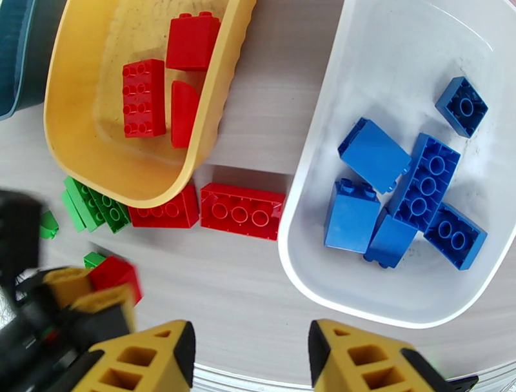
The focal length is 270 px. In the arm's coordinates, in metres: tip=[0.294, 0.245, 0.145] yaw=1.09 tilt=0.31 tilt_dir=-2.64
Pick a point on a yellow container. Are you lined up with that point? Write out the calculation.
Yellow container: pixel (71, 148)
Where the gripper would land: (292, 247)
Error right in the image ≈ -0.196 m
Error up in the image ≈ 0.059 m
Image right, in the arm's axes = (cos(yaw), sin(yaw)) = (cos(1.09), sin(1.09)) = (0.462, 0.887)
Image up, in the arm's axes = (-sin(yaw), cos(yaw)) = (-0.887, 0.462)
Move = error right × image right + error up × image up = -0.196 × (0.462, 0.887) + 0.059 × (-0.887, 0.462) = (-0.143, -0.147) m
Goal = tip + move = (0.294, 0.245) + (-0.143, -0.147) = (0.151, 0.098) m
Length of the move = √((-0.143)² + (-0.147)²) = 0.205 m
Lined up (within 0.02 m)? 0.205 ≥ 0.02, so no
